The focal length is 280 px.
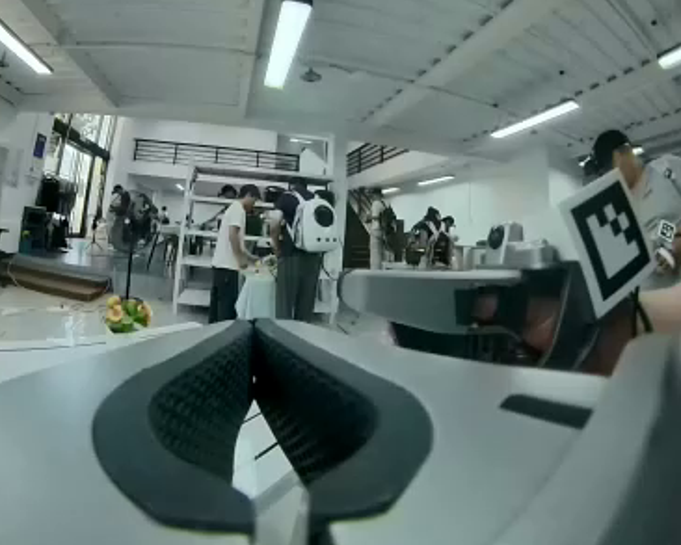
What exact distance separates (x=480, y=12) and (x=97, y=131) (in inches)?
214.39

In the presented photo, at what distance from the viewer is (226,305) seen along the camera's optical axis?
8.580 ft

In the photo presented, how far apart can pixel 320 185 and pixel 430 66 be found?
1.987 m

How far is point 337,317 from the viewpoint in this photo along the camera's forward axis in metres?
3.849

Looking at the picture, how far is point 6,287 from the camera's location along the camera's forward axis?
1.836 m

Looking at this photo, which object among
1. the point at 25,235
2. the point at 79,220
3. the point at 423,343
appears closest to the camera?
the point at 423,343

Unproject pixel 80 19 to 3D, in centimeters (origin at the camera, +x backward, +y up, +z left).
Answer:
(-103.3, 209.6, 212.8)

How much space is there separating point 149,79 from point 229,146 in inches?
82.99

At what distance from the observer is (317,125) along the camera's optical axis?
3.734 metres

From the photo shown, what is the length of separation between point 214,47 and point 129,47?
35.20 inches

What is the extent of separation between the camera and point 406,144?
14.040 feet

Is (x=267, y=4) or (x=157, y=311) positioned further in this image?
(x=157, y=311)

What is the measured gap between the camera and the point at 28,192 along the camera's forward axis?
2.375 m

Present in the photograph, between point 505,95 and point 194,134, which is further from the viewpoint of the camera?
point 194,134

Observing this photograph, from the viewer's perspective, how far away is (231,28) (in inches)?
65.11

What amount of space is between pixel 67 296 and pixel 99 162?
258.3 cm

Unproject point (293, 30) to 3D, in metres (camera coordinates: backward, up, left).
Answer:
(-1.422, 1.607, 0.220)

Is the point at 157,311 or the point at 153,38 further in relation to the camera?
the point at 157,311

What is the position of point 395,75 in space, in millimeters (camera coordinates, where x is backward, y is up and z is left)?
(-2639, 2064, -728)

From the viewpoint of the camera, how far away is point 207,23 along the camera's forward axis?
1524 mm

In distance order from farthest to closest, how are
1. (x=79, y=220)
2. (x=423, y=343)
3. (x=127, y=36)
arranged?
(x=79, y=220)
(x=127, y=36)
(x=423, y=343)

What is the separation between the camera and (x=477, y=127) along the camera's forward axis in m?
3.970

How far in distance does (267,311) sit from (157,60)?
9.407 feet
